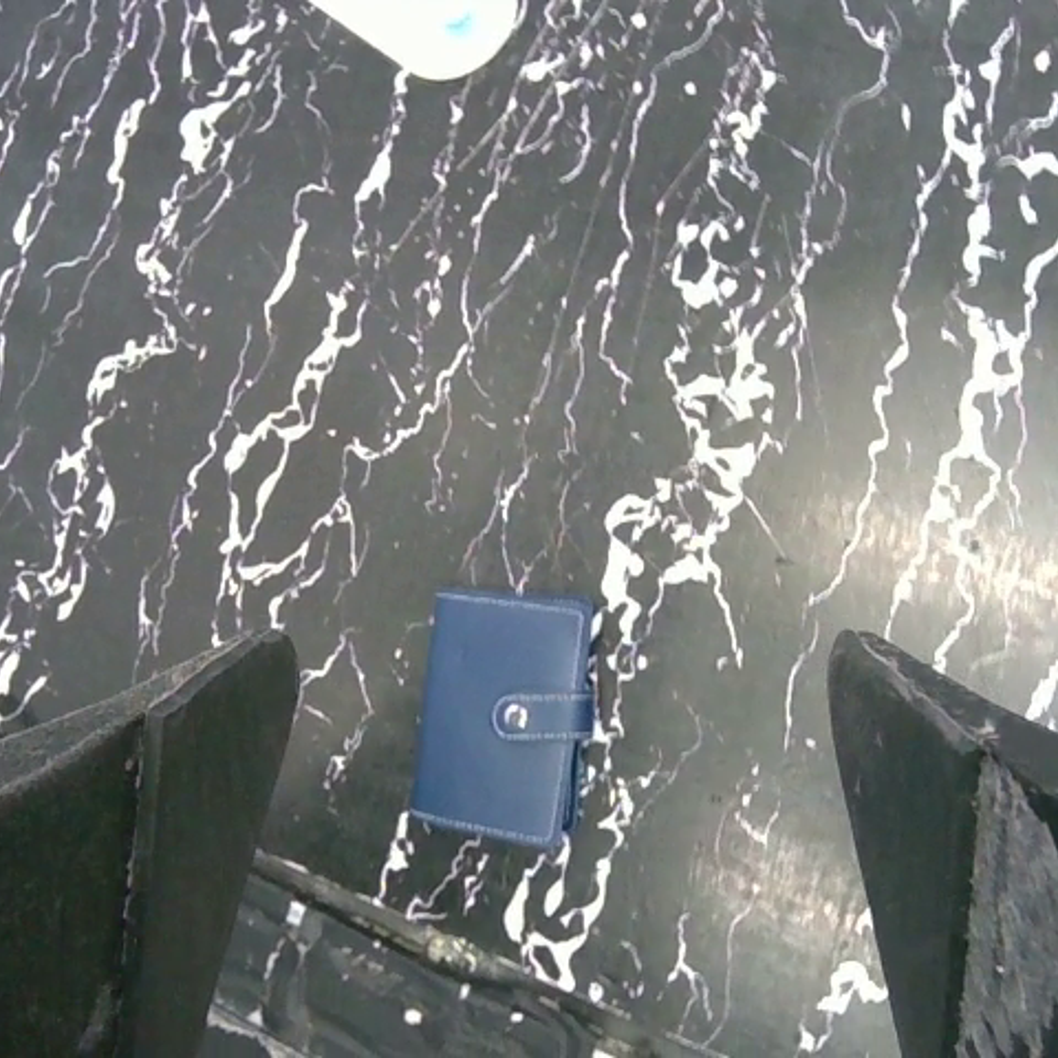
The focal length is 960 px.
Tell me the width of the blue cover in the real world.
0.077 m

